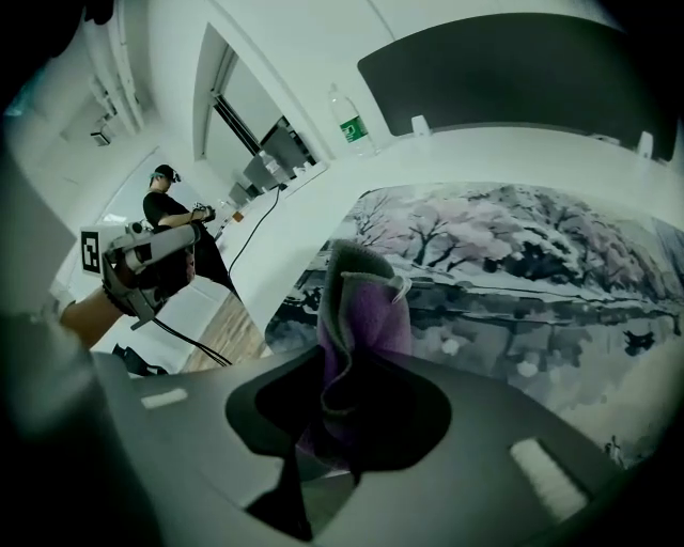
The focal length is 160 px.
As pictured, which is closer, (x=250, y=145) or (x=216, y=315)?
(x=250, y=145)

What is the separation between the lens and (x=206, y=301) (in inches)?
83.81

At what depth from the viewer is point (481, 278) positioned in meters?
0.10

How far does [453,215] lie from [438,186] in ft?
0.23

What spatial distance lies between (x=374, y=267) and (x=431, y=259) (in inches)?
2.48

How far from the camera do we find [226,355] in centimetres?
150.1

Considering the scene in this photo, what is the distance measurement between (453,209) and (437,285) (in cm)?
10.1

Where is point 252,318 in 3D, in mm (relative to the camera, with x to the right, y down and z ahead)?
(-143, 81, 230)

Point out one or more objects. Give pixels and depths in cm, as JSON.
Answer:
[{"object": "cloth", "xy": [361, 309], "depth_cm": 10.7}]

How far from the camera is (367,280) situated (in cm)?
11.1

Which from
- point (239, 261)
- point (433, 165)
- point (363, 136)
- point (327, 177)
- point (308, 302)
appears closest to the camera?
point (308, 302)

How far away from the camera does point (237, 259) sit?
0.47m

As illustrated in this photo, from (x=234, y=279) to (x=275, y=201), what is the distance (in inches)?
19.01

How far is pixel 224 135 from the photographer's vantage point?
1.08 meters

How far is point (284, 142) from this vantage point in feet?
2.03

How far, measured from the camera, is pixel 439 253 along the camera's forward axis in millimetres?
138

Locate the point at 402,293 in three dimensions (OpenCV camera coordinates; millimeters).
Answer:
(42, 18, 111)

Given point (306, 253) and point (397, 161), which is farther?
point (397, 161)
